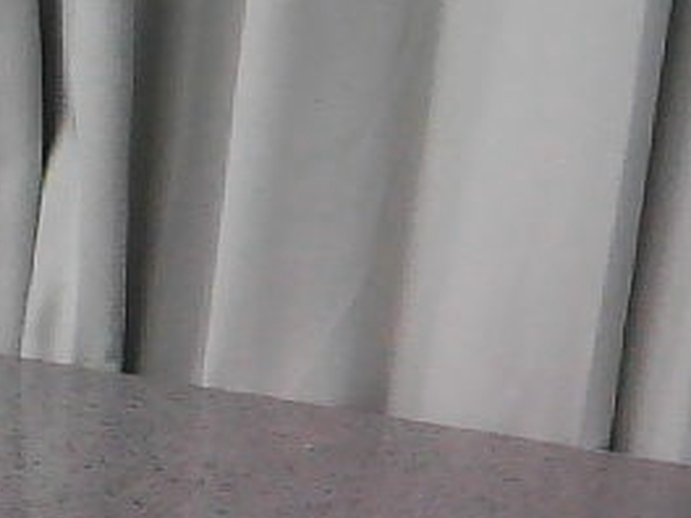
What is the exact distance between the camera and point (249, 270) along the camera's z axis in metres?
0.756

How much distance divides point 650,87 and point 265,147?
0.218 meters

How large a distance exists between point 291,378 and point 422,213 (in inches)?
5.01

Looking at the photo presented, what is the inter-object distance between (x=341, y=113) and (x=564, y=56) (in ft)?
0.426

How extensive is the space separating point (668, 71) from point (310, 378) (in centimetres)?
27.8

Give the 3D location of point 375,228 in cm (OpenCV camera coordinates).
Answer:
(1.8, -1.8, 75.7)

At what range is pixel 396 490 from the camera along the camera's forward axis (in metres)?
0.665

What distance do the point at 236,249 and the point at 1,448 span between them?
17.3 cm

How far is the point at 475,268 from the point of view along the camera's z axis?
0.754 metres

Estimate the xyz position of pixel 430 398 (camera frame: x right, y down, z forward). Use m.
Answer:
(0.052, 0.086, 0.781)

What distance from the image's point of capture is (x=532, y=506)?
66.6cm

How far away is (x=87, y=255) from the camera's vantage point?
767mm

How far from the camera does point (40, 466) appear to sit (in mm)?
649

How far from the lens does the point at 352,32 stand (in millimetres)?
725

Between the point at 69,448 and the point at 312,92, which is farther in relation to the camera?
the point at 312,92

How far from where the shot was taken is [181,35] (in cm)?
74.8

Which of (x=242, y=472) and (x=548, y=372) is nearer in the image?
(x=242, y=472)

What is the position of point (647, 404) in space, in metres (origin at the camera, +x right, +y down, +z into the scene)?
(0.181, 0.087, 0.755)

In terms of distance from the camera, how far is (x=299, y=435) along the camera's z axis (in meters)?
0.723

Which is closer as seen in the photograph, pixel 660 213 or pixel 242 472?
pixel 242 472

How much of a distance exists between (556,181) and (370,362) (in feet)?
0.528
